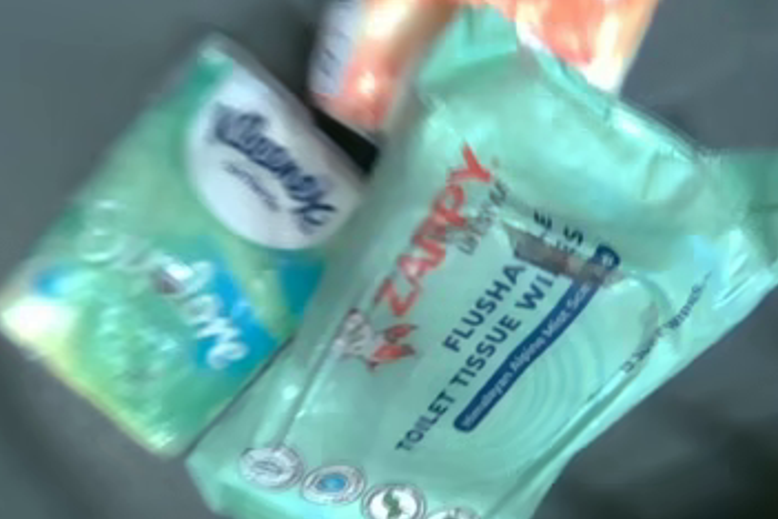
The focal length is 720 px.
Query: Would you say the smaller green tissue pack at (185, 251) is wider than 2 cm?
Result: Yes.
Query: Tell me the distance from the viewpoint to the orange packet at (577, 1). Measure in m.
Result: 0.132 m, roughly.
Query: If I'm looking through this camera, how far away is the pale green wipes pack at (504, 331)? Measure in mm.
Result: Roughly 139 mm from the viewpoint.
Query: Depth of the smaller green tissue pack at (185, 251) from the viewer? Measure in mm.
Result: Roughly 144 mm.
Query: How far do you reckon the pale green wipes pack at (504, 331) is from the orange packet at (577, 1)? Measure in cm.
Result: Looks like 6.2 cm.
